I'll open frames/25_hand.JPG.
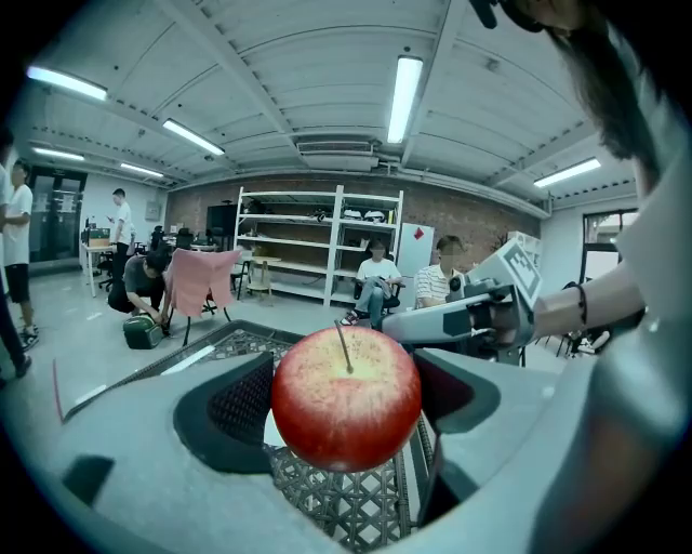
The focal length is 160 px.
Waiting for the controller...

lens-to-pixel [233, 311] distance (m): 2.0
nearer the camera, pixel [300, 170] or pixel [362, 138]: pixel [362, 138]
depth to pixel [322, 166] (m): 3.0
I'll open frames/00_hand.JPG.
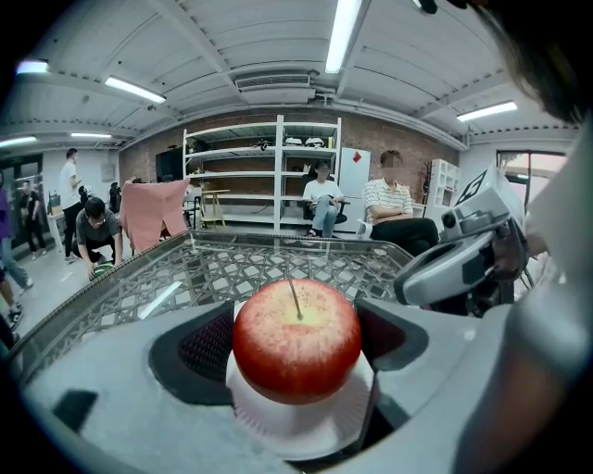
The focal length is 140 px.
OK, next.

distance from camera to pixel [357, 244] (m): 0.4
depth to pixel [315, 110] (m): 2.4
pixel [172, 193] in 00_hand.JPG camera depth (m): 1.0
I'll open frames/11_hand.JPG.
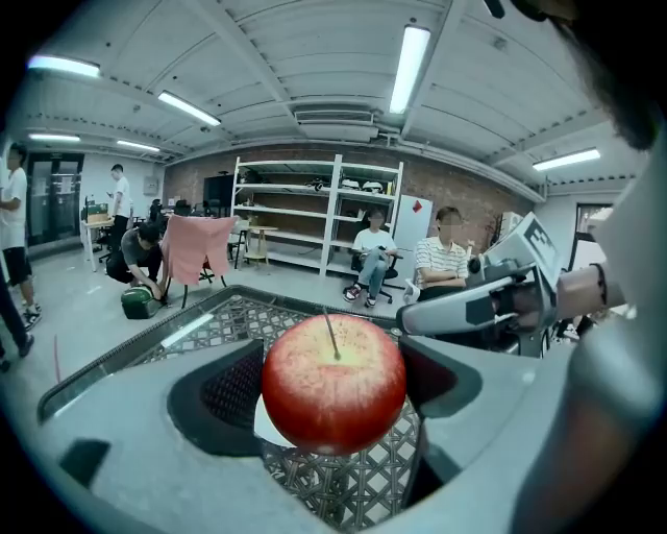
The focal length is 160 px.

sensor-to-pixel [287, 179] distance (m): 3.1
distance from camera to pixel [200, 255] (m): 1.1
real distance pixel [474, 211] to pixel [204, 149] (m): 7.1
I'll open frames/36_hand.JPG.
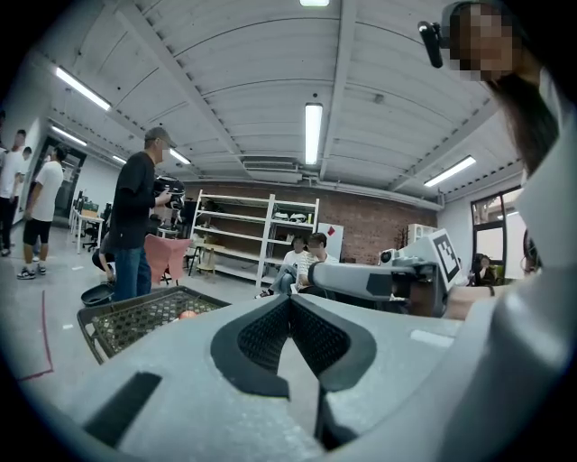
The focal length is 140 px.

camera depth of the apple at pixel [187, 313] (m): 0.4
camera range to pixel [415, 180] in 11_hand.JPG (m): 2.7
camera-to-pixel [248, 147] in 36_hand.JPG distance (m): 2.8
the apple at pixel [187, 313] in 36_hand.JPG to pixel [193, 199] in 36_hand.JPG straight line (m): 4.3
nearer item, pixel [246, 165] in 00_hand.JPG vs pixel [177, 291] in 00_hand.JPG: pixel [177, 291] in 00_hand.JPG
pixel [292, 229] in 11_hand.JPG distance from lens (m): 3.3
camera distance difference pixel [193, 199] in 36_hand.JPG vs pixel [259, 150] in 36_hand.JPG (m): 0.8
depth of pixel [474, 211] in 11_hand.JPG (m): 2.6
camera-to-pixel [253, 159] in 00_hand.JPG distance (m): 2.8
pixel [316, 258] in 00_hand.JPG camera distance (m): 0.3
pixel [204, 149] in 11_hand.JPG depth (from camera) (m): 3.2
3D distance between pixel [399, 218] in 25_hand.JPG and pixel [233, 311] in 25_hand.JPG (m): 2.9
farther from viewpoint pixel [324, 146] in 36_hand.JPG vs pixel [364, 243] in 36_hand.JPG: pixel [364, 243] in 36_hand.JPG
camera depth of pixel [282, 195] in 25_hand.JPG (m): 2.8
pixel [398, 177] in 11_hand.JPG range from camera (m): 2.2
